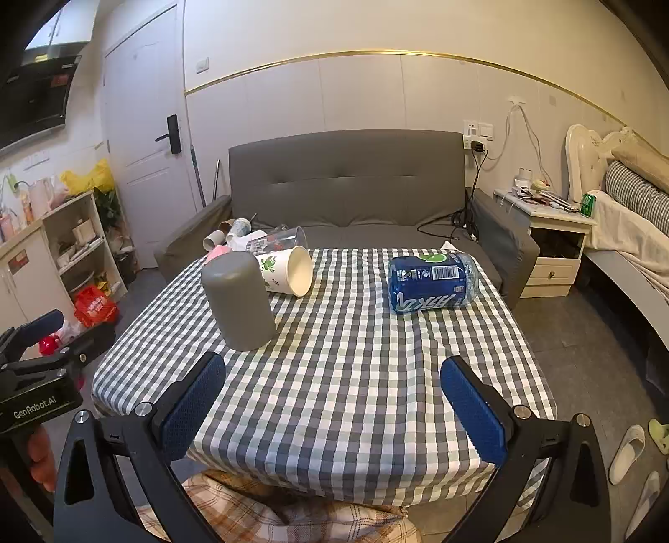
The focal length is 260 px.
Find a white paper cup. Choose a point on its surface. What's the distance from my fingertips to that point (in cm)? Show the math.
Where the fingertips would meet: pixel (336, 352), depth ≈ 12.9 cm
White paper cup: pixel (287, 270), depth ≈ 33.9 cm
Ahead = object depth − fingertip depth = 33.9 − 12.9 = 21.0 cm
Right of the fingertips ≈ -6.4 cm
Down from the fingertips ≈ -5.1 cm
Total distance = √(ahead² + right² + down²) = √(21.0² + (-6.4)² + (-5.1)²) = 22.5 cm
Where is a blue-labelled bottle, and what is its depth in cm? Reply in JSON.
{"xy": [426, 281], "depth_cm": 29.2}
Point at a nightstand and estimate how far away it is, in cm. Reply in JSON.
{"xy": [554, 266], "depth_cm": 93.7}
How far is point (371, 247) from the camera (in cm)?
97.5
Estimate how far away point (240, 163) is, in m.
1.163
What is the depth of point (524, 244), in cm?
64.9
